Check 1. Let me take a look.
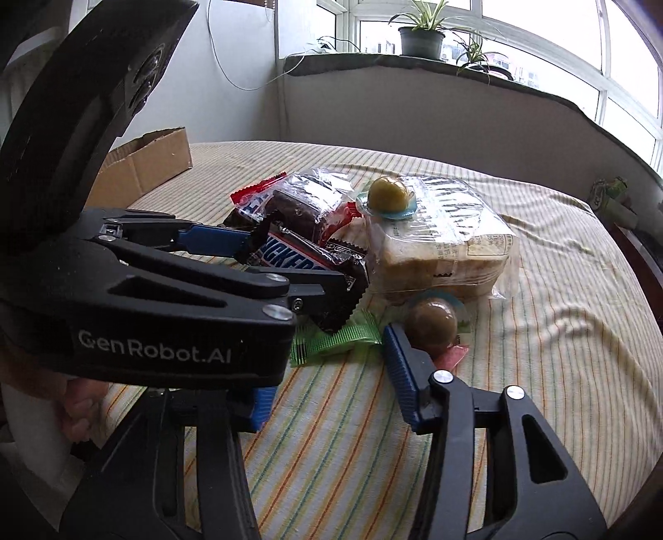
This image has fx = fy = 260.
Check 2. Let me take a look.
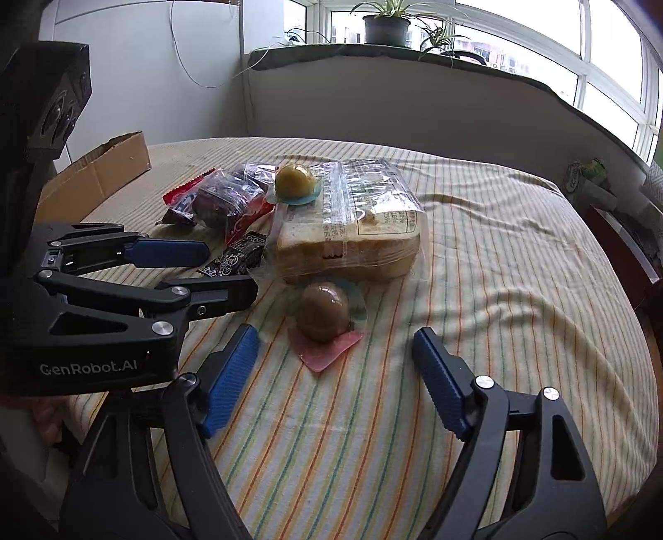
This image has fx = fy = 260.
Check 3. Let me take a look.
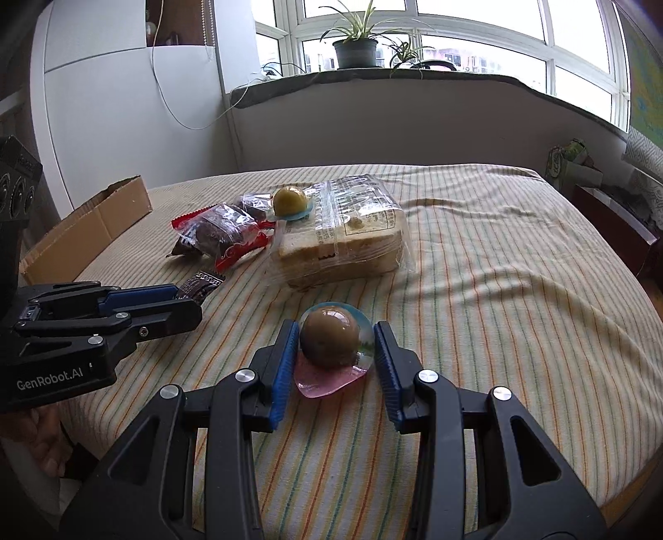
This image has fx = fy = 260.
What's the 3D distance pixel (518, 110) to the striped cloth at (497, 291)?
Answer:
0.742 m.
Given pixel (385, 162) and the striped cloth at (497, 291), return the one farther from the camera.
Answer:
Pixel (385, 162).
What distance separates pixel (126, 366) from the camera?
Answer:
0.115 m.
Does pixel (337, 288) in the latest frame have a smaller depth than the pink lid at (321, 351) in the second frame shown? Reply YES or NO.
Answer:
NO.
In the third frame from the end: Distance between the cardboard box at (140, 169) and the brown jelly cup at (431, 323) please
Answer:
0.341 m.
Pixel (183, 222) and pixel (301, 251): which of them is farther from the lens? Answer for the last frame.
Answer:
Pixel (183, 222).
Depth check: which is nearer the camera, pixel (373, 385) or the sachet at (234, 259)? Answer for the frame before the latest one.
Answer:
Pixel (373, 385).
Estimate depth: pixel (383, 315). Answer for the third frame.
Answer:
0.137 m.
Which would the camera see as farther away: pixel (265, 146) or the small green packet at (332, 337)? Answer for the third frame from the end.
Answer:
Pixel (265, 146).
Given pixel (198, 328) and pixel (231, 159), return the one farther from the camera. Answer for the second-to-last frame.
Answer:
Pixel (231, 159).
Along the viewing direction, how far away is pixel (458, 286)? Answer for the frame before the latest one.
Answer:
0.140 m.
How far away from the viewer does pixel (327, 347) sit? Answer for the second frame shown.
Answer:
0.113 m.
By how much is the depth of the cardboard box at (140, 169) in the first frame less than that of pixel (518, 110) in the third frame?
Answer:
0.269 m.
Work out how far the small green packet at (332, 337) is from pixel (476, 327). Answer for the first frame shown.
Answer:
0.078 m.
